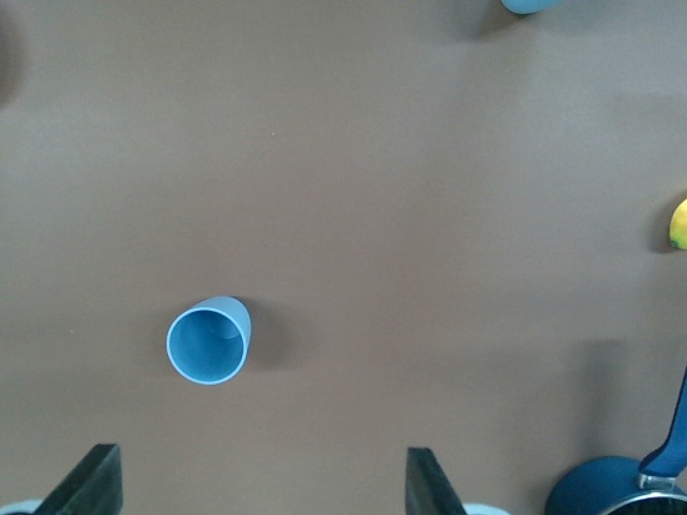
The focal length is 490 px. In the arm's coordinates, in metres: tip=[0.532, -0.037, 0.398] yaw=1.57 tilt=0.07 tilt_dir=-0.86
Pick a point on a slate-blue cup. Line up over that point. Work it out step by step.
Slate-blue cup: at (211, 341)
Where the gripper would land: (306, 278)
Error right in the picture ~ -0.107 m
Error up in the picture ~ -0.068 m
Picture right, in the arm's axes = (cos(yaw), sin(yaw)) = (cos(1.57), sin(1.57)) = (0.001, 1.000)
Picture up, in the arm's axes = (-sin(yaw), cos(yaw)) = (-1.000, 0.001)
Move = error right * picture right + error up * picture up = -0.107 * (0.001, 1.000) + (-0.068) * (-1.000, 0.001) = (0.068, -0.107) m
New position = tip + move = (0.532, -0.037) + (0.068, -0.107) = (0.600, -0.144) m
Distance to move = sqrt(0.068**2 + (-0.107)**2) = 0.127 m
Lined up to begin with (within 0.02 m)? 0.127 >= 0.02, so no
